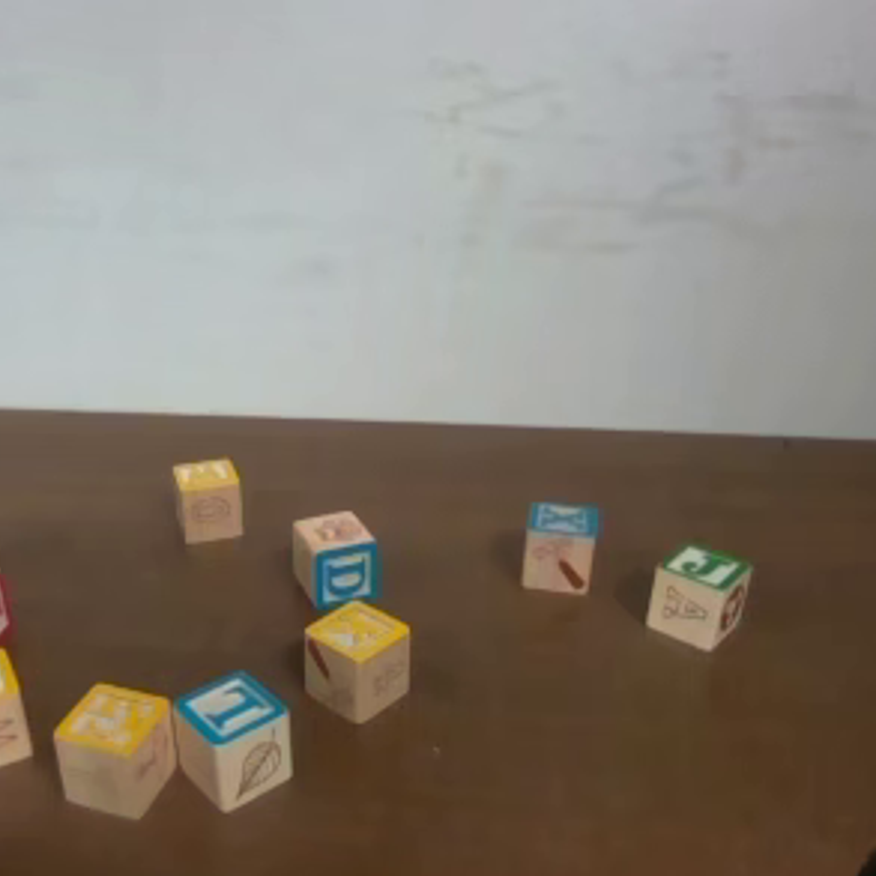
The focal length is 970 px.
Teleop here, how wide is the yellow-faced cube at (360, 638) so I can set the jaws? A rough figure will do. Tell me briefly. In reality, the yellow-faced cube at (360, 638) is 4 centimeters wide.
